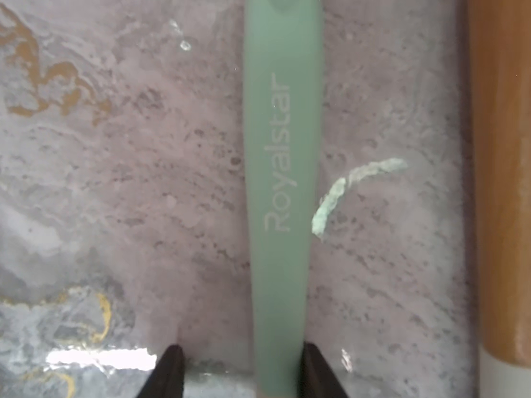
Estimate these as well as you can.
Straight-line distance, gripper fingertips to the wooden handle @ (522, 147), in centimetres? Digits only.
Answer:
9.0
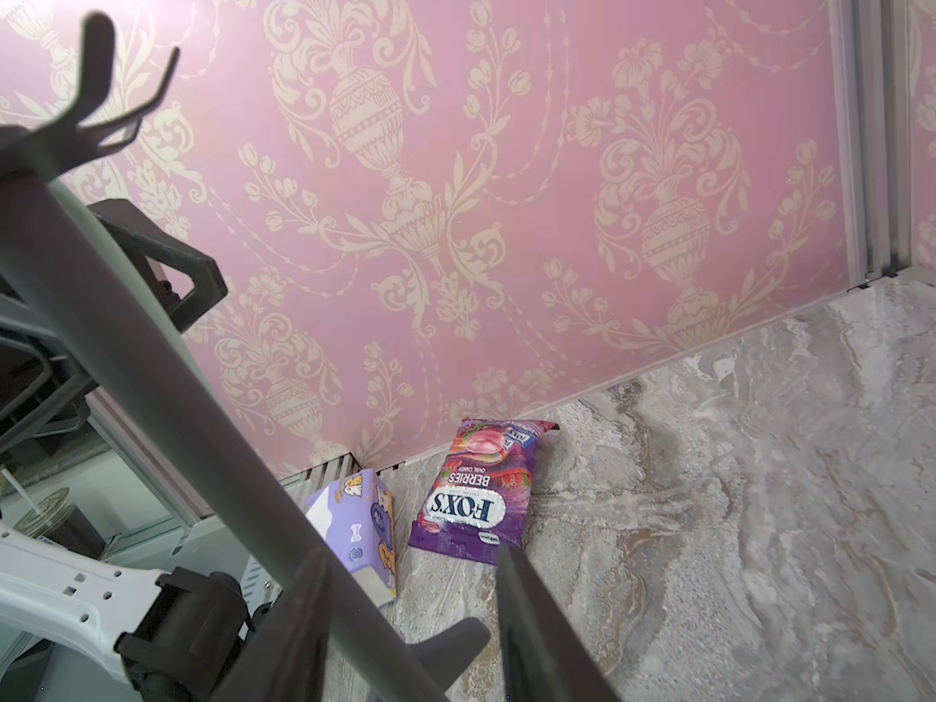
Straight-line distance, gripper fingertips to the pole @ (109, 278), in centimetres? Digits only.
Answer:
9.3
